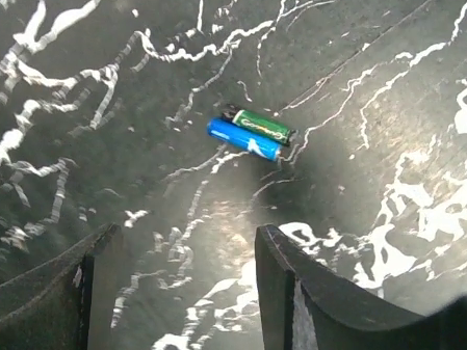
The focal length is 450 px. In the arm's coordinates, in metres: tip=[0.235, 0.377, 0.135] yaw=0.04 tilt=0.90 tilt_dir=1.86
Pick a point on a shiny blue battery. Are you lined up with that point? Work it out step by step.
Shiny blue battery: pixel (223, 129)
Going straight down, the gripper lands at: (251, 208)
Error right in the image: about -0.014 m
Error up in the image: about 0.045 m
Image right, in the arm's axes = (cos(yaw), sin(yaw)) = (cos(0.04), sin(0.04)) = (0.999, 0.040)
Image up, in the arm's axes = (-sin(yaw), cos(yaw)) = (-0.040, 0.999)
Move = error right * image right + error up * image up = -0.014 * (0.999, 0.040) + 0.045 * (-0.040, 0.999) = (-0.016, 0.044) m
New position = tip + move = (0.235, 0.377) + (-0.016, 0.044) = (0.219, 0.421) m
Length of the move = sqrt((-0.016)^2 + 0.044^2) = 0.047 m
Lined up (within 0.02 m)? 0.047 >= 0.02, so no
